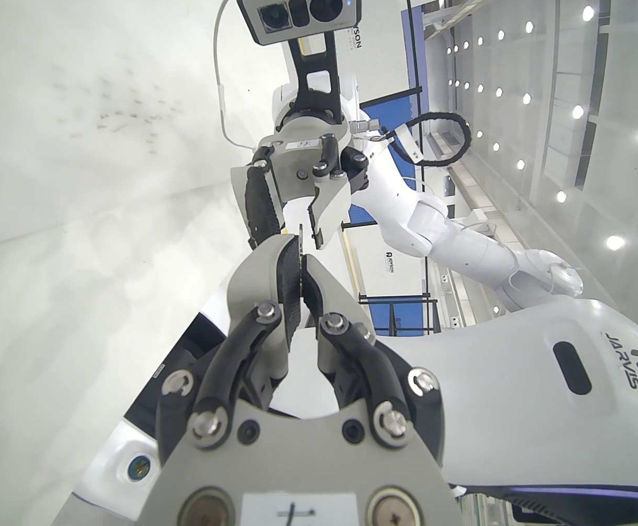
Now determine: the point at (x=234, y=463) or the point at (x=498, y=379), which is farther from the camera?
The point at (x=498, y=379)

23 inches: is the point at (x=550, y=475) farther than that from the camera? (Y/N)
N

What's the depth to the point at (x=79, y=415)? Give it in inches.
Approx. 6.6 inches

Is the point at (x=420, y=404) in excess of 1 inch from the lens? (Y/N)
Y

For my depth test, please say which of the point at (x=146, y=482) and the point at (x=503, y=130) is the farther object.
The point at (x=503, y=130)

